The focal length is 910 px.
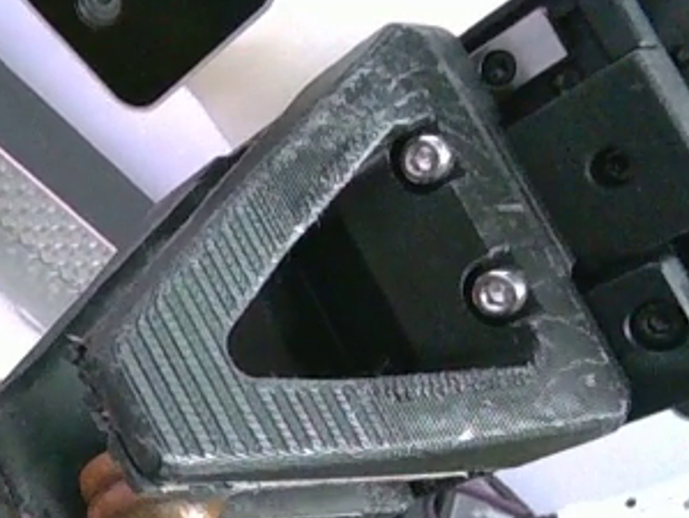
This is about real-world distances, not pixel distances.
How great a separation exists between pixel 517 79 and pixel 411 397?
6.5 cm

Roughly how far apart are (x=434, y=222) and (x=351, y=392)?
3.9 centimetres

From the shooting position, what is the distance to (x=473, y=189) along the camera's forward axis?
0.433 feet

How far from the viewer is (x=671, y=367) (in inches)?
5.26

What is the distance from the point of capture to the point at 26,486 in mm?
99

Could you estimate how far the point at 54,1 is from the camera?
167mm

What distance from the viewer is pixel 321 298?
0.518 feet

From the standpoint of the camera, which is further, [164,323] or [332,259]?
[332,259]

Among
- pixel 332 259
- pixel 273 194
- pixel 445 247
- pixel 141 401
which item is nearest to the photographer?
pixel 141 401

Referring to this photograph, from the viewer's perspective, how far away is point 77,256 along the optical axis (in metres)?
0.57

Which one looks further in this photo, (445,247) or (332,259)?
(332,259)

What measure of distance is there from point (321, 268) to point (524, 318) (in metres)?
0.04

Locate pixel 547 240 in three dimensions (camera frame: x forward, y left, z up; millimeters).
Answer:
(135, -28, 2)

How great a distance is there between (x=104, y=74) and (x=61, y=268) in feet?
1.39

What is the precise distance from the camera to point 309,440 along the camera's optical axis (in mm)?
95

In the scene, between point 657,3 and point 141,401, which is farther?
point 657,3

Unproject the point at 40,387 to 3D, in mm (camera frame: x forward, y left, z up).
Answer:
(105, 37, -16)

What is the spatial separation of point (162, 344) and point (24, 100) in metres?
0.68

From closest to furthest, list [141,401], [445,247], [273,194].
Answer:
[141,401], [273,194], [445,247]

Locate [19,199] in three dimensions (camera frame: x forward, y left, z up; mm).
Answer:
(557, 207, 39)

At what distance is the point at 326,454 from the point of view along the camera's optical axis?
0.314ft

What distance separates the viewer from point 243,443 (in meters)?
0.09

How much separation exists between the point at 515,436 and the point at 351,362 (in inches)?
1.81
